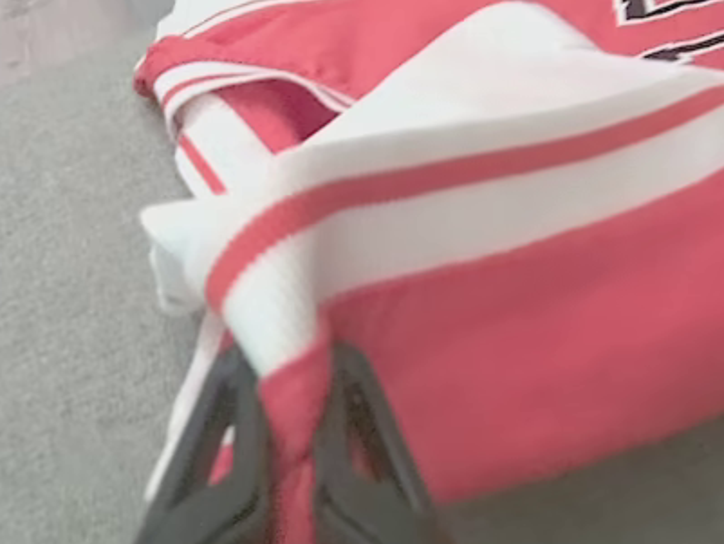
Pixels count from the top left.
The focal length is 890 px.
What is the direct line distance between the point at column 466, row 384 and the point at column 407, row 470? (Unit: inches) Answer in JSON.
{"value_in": 1.3}
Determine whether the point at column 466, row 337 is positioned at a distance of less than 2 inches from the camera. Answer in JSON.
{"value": false}
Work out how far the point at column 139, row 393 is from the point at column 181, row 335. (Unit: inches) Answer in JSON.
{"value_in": 0.7}
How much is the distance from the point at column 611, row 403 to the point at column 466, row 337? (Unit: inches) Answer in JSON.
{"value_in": 0.9}
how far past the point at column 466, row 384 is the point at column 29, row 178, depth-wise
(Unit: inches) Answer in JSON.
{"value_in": 6.0}
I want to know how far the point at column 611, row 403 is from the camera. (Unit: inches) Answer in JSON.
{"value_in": 4.8}
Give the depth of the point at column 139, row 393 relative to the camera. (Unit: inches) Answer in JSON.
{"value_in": 7.3}
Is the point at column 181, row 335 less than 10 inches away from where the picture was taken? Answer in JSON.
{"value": true}
